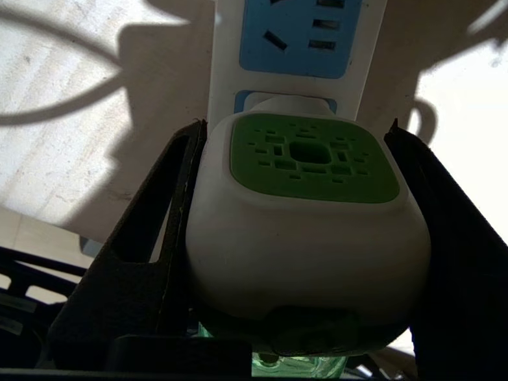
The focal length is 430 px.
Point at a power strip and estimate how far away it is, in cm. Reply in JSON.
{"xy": [298, 12], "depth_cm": 11.3}
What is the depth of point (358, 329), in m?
0.07
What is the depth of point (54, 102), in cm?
18.5
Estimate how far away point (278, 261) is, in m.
0.07
